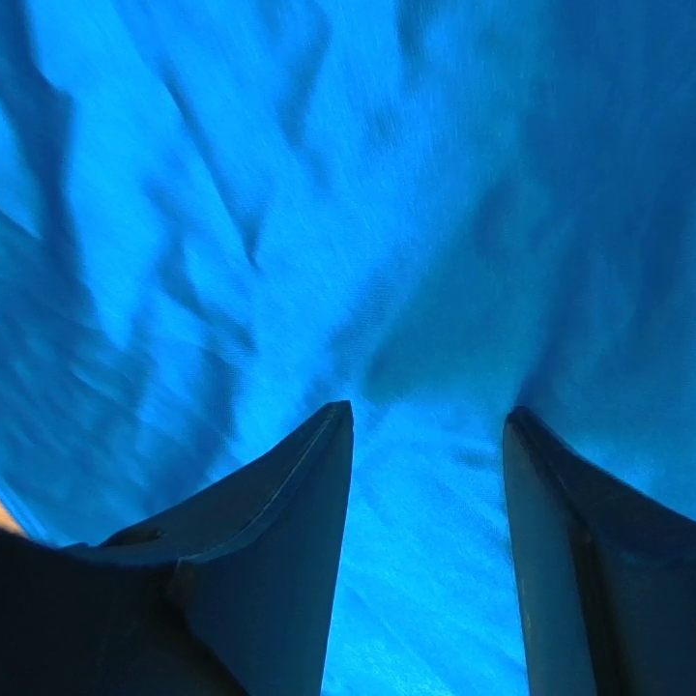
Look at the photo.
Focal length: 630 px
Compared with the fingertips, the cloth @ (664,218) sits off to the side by 4 cm to the right.
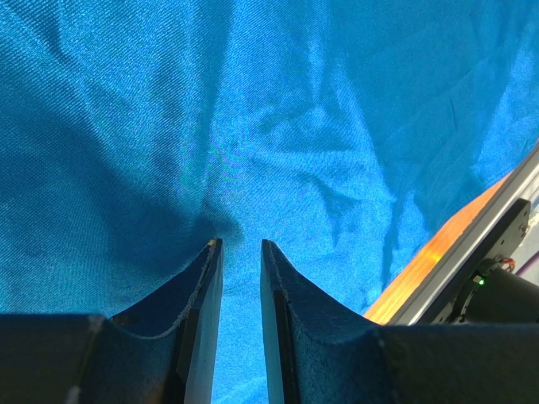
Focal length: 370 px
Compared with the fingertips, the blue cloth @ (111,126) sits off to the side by 4 cm to the left.
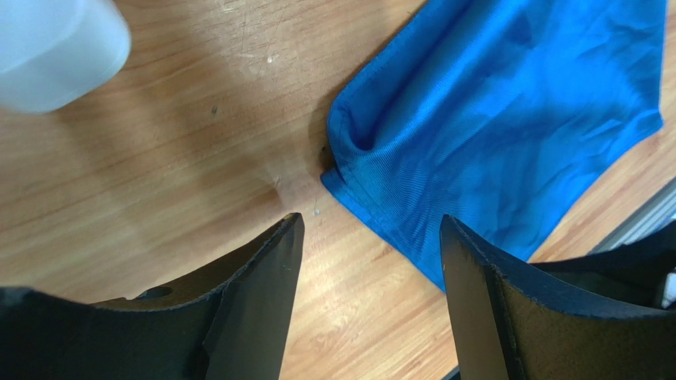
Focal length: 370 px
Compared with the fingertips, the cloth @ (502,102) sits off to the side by 7 cm to the right.
